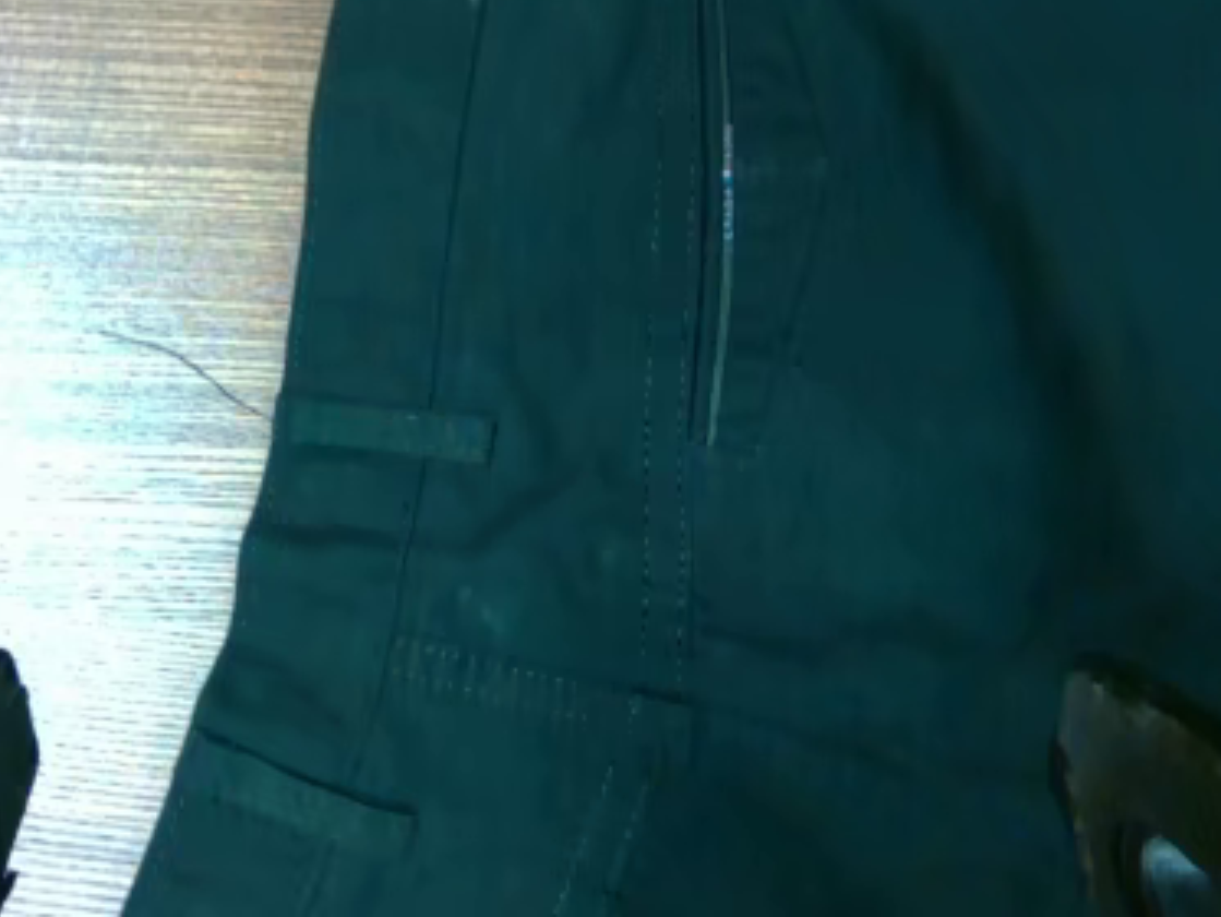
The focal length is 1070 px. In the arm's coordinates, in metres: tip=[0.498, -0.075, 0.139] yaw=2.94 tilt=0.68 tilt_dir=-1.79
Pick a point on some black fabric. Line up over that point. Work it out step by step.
Black fabric: at (954, 129)
Going straight down, the gripper lands at: (536, 626)
Gap right in the image ≈ 0.102 m
Gap up in the image ≈ 0.121 m
Image right, in the arm's axes = (cos(yaw), sin(yaw)) = (cos(2.94), sin(2.94)) = (-0.980, 0.200)
Image up, in the arm's axes = (-sin(yaw), cos(yaw)) = (-0.200, -0.980)
Move = gap right × image right + gap up × image up = 0.102 × (-0.980, 0.200) + 0.121 × (-0.200, -0.980) = (-0.124, -0.098) m
New position = tip + move = (0.498, -0.075) + (-0.124, -0.098) = (0.374, -0.173) m
Length of the move = √((-0.124)² + (-0.098)²) = 0.158 m
Lined up to begin with (within 0.02 m)? 0.158 ≥ 0.02, so no
